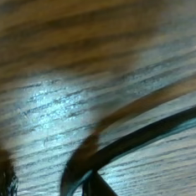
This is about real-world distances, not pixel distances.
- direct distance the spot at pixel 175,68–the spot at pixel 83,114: 28 mm
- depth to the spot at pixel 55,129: 83 mm
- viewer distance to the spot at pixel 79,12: 61 mm
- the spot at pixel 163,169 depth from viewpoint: 100 mm
